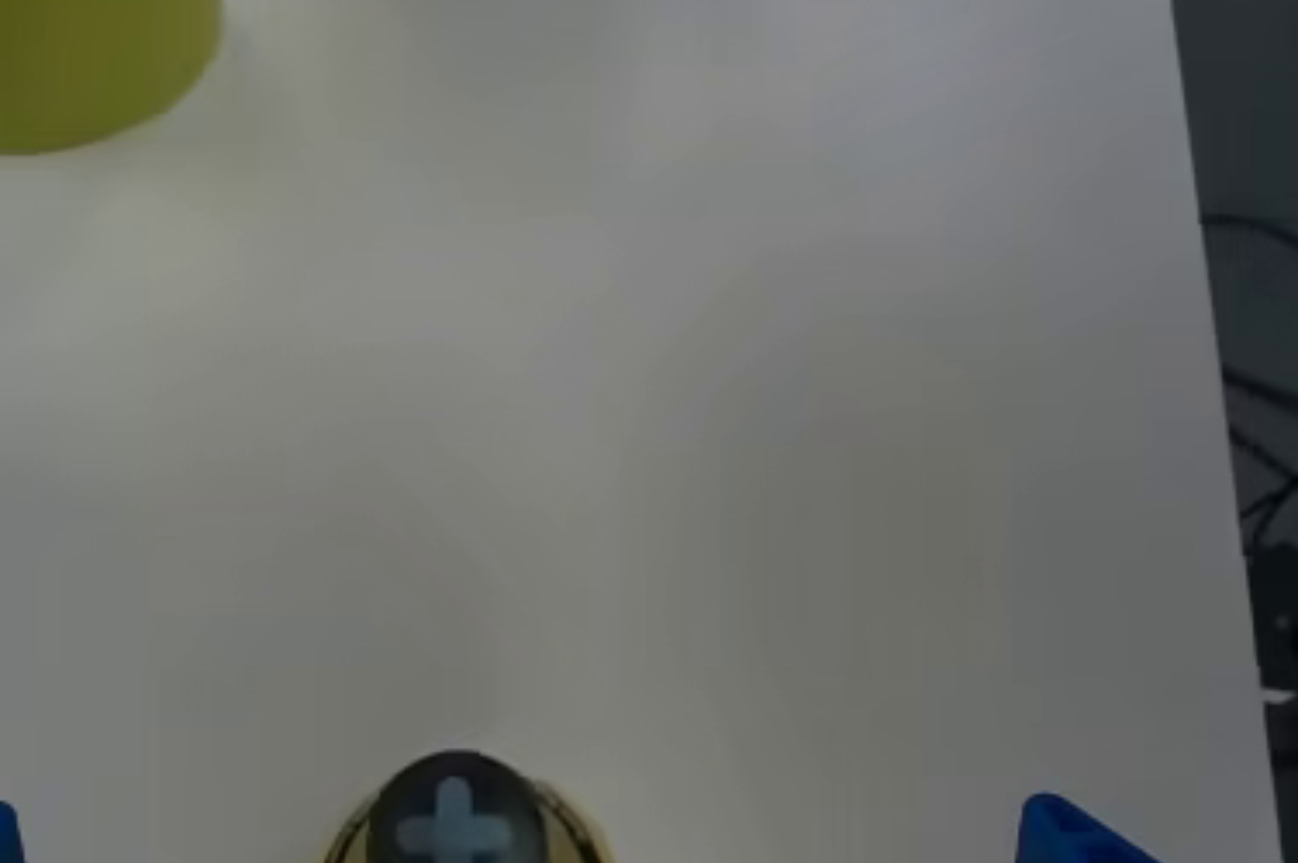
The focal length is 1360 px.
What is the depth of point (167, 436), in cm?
50.4
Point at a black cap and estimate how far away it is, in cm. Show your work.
Pixel: (447, 854)
Edge pixels: (367, 854), (547, 854)
Apparent size = 547 - 367 = 180 px
True size ≈ 2.9 cm
Depth = focal length * true size / apparent size = 1360 * 2.9 / 180 = 21.9 cm
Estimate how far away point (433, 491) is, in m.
0.49
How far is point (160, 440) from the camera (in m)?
0.50
